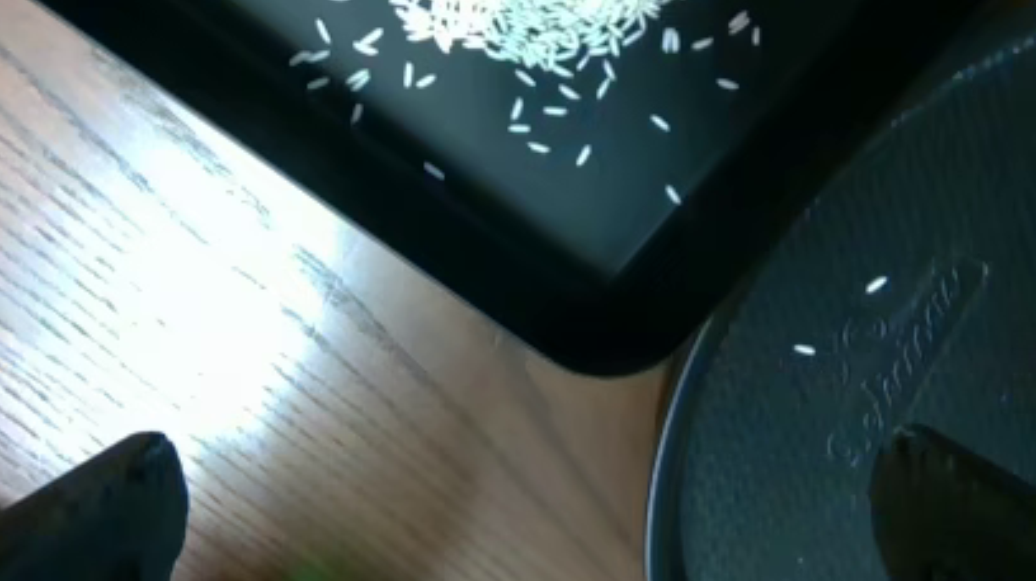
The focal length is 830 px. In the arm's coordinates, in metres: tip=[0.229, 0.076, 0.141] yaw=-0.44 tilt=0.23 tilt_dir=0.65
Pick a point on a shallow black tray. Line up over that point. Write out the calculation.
Shallow black tray: pixel (562, 244)
Where the gripper would land: (472, 168)
Offset right in the image ≈ 0.027 m
Offset up in the image ≈ -0.024 m
Image right, in the arm's axes = (cos(yaw), sin(yaw)) = (cos(-0.44), sin(-0.44)) = (0.905, -0.426)
Image up, in the arm's axes = (-sin(yaw), cos(yaw)) = (0.426, 0.905)
Move = offset right × image right + offset up × image up = 0.027 × (0.905, -0.426) + (-0.024) × (0.426, 0.905) = (0.014, -0.033) m
Target = tip + move = (0.229, 0.076) + (0.014, -0.033) = (0.243, 0.043) m
Length of the move = √(0.014² + (-0.033)²) = 0.036 m
Lined up before the move (within 0.02 m)? 0.036 ≥ 0.02, so no
